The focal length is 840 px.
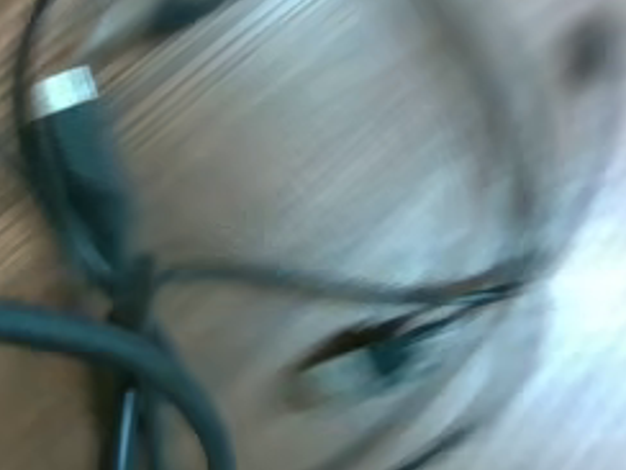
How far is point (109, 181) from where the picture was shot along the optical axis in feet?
0.575

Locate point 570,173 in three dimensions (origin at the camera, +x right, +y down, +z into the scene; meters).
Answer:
(0.071, -0.018, 0.261)

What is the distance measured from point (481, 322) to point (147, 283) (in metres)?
0.098

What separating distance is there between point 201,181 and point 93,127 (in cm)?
2.9

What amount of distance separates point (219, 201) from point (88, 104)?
3.8 centimetres

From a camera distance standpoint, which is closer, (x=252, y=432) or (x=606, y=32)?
(x=252, y=432)

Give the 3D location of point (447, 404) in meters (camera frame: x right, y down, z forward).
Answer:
(0.033, 0.044, 0.229)

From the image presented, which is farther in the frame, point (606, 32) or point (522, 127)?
point (606, 32)

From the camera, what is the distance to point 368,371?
215mm

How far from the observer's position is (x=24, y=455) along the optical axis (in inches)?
6.36

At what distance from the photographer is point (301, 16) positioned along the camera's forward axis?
20.9 cm

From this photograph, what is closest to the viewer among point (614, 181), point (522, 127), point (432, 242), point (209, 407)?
point (209, 407)

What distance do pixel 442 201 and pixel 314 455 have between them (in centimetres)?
7.5

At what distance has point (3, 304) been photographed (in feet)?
0.526

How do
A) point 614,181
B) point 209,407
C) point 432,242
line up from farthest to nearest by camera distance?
point 614,181, point 432,242, point 209,407

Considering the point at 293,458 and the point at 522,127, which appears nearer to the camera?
the point at 293,458

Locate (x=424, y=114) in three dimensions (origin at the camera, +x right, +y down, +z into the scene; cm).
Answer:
(2.7, -3.1, 23.0)

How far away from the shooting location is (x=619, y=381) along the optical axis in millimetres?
269

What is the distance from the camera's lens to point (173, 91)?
18.6 cm

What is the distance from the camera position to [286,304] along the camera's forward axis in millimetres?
201

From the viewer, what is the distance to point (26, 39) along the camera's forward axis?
166mm

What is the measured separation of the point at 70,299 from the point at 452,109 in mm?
118

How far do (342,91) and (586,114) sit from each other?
0.288ft
